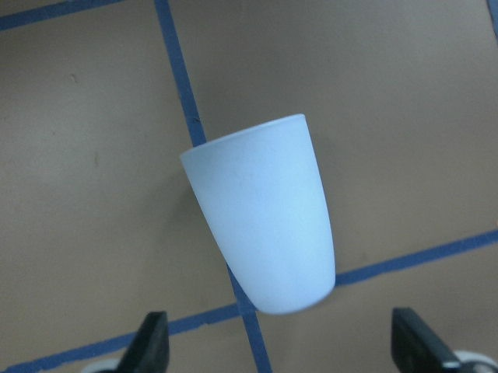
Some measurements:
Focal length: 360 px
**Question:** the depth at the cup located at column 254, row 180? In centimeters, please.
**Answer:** 19.3 cm

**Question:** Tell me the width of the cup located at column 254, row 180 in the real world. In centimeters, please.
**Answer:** 7.0 cm

